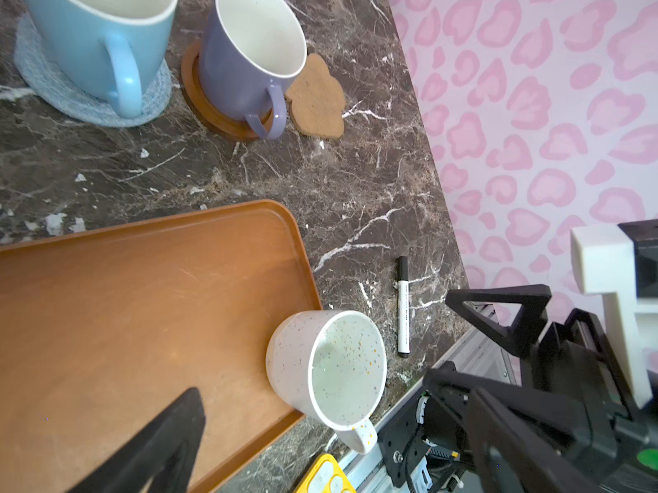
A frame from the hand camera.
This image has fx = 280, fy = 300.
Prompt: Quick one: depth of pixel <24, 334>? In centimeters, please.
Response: Pixel <24, 334> sits about 19.3 centimeters away.

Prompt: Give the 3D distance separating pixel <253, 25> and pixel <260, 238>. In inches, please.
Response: About 8.1 inches.

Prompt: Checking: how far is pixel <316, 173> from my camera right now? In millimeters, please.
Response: Approximately 379 millimeters.

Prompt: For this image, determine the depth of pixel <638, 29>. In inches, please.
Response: It's 15.4 inches away.

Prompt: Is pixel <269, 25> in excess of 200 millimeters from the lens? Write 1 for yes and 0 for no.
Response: 1

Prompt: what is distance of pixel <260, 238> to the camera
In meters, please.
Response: Somewhere near 0.310 meters.

